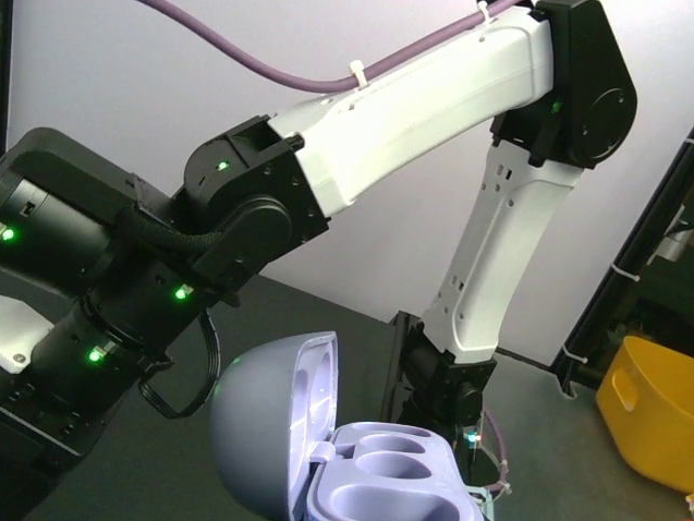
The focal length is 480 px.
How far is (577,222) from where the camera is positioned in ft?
2.27

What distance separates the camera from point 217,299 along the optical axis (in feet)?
0.92

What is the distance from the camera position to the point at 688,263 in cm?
68.9

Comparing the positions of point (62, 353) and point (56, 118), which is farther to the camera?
point (56, 118)

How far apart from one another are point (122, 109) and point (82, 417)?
579 millimetres

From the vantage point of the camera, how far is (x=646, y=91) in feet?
2.01

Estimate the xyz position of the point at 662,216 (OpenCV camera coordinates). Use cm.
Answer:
(46.0, -6.4, 65.2)

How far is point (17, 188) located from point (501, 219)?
1.013ft

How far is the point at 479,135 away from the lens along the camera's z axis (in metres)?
0.67

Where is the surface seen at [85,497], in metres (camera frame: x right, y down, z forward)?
(-0.195, 0.178, 0.368)

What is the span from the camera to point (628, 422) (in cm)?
61.2

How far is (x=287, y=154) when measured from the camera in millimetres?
252

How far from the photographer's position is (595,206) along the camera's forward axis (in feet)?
2.22

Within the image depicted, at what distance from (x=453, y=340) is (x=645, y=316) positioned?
1.630ft

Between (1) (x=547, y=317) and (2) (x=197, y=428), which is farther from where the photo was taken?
(1) (x=547, y=317)

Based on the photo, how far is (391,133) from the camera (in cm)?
28.1

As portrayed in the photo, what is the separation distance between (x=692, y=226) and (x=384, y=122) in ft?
2.03

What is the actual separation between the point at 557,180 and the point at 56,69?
2.393 feet

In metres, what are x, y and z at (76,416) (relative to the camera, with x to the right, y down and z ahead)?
(-0.153, 0.089, 0.280)

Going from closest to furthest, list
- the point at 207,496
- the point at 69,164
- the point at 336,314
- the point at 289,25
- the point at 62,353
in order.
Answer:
the point at 69,164
the point at 62,353
the point at 207,496
the point at 289,25
the point at 336,314

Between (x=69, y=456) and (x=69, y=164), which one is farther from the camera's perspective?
(x=69, y=456)

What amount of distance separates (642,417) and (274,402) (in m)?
0.67

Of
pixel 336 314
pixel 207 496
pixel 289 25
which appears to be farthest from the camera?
pixel 336 314
